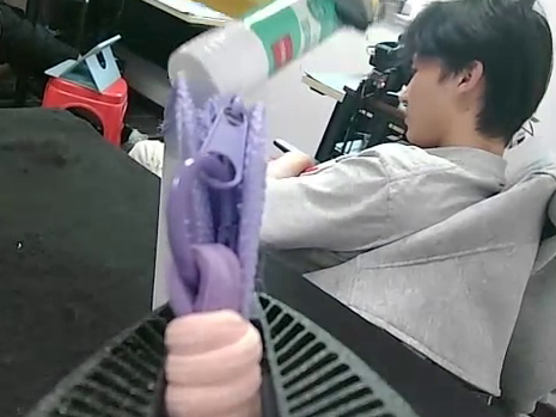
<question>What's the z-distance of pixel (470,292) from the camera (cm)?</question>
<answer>Around 69.0 centimeters.</answer>
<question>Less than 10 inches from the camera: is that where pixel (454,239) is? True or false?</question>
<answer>False.</answer>
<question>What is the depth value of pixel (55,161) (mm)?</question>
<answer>The camera is 677 millimeters from pixel (55,161).</answer>
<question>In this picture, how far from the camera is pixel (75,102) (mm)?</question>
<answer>Close to 1921 millimeters.</answer>
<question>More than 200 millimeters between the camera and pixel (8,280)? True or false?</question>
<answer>True.</answer>
